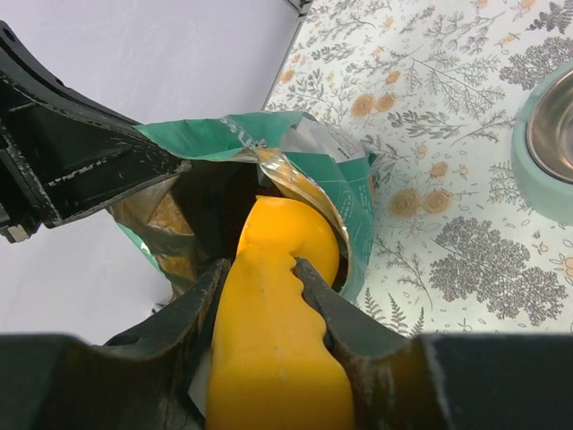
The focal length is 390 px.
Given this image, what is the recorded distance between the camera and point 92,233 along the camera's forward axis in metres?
0.714

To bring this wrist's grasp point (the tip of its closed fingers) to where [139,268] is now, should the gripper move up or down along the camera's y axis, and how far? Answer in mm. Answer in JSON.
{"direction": "down", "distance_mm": 91}

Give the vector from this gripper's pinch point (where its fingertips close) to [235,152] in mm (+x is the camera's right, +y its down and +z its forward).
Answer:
(-17, -52, 53)

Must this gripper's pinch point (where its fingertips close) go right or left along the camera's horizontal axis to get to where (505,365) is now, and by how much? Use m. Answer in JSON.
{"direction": "right", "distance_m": 0.028}

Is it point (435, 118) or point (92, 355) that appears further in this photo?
point (435, 118)

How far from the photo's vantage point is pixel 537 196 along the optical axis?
35.5 centimetres

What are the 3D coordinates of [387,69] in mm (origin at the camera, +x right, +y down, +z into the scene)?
(145, -211, 570)

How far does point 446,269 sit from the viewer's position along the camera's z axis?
1.366 feet

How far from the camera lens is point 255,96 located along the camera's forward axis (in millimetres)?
839

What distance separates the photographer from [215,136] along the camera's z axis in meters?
0.228

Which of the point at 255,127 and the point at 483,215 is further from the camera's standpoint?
the point at 483,215

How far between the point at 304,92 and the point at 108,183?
535 millimetres

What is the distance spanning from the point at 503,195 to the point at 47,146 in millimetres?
401

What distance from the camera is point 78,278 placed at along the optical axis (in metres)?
0.718

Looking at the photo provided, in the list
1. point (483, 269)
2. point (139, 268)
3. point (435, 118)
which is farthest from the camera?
point (139, 268)

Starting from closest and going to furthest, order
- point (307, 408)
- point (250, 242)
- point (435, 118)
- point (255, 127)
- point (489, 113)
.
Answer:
1. point (307, 408)
2. point (250, 242)
3. point (255, 127)
4. point (489, 113)
5. point (435, 118)

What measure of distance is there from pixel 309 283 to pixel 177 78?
71.8 centimetres

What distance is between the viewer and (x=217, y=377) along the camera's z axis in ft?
0.217

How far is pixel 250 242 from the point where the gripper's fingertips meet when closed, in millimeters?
16

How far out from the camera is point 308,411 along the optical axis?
0.063 m

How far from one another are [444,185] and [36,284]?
2.278ft

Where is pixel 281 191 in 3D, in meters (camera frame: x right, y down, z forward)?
(-0.003, -0.012, 0.200)

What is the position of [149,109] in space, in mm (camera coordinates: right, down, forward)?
(-260, -199, 720)

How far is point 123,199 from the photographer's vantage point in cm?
22.7

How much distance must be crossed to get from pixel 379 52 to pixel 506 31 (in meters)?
0.179

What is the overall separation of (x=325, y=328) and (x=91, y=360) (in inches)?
2.09

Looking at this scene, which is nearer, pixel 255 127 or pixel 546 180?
pixel 255 127
